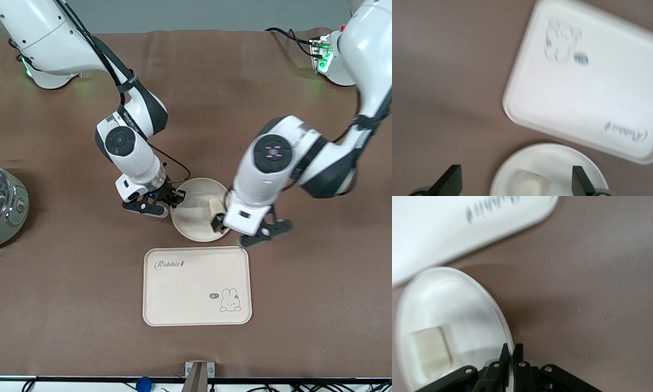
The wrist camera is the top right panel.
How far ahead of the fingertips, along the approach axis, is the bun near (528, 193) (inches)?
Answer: 6.2 in
